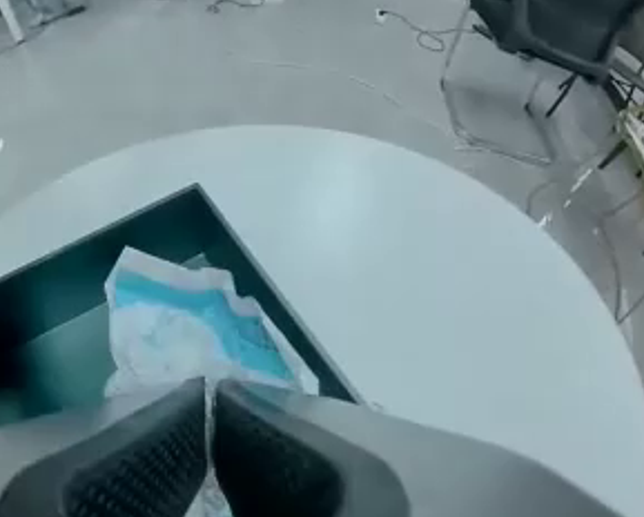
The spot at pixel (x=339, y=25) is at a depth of 6.8ft.
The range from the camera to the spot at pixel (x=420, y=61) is 6.5ft.
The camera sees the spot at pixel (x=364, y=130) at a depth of 5.1ft.
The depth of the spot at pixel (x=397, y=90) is 5.8ft.
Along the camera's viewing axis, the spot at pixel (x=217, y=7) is 6.7ft out.
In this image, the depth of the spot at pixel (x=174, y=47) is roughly 5.6ft.
